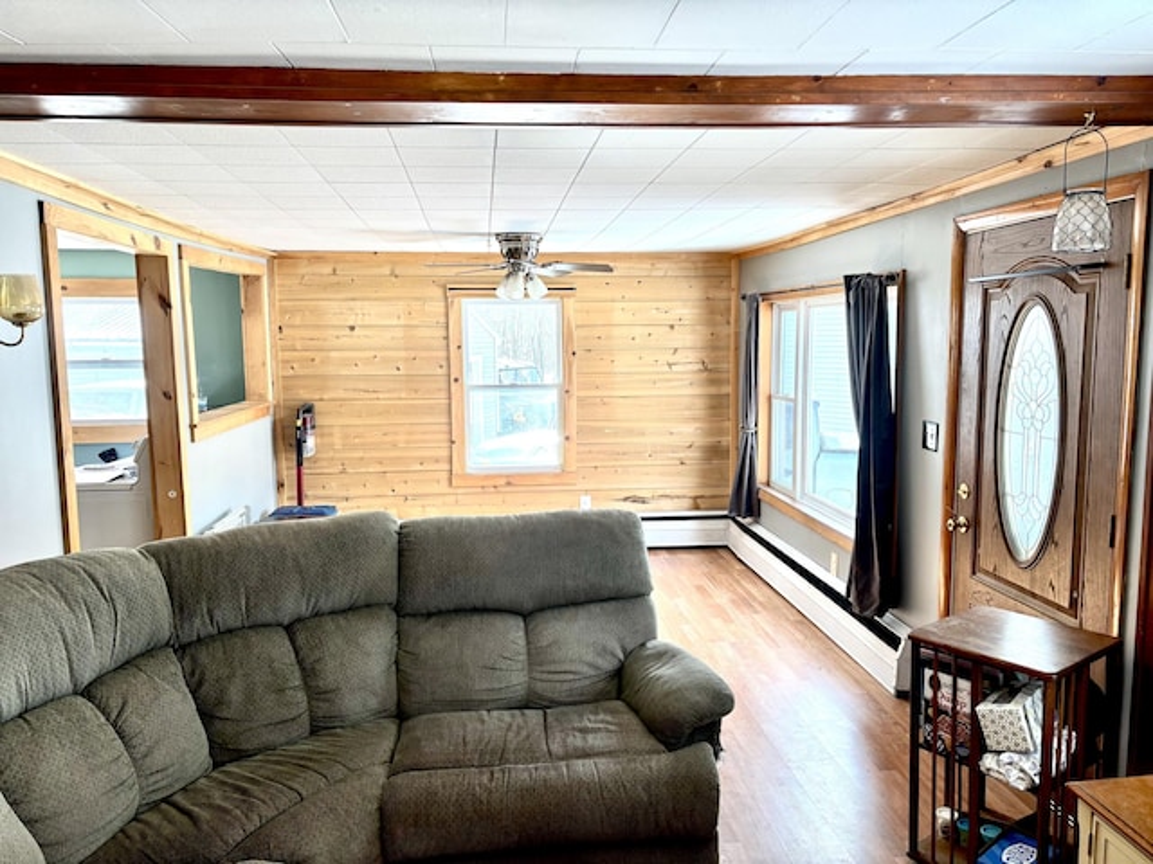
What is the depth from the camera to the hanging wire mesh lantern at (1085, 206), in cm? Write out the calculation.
Edge pixels: (1087, 113), (1086, 254)
Real size across the line of sight ≈ 39.1 cm
Size in pixels = √((1087 - 1086)² + (254 - 113)²) = 141 px
Focal length ≈ 810 px
Depth = focal length × real size / size in pixels = 810 × 39.1 / 141 = 224.6 cm
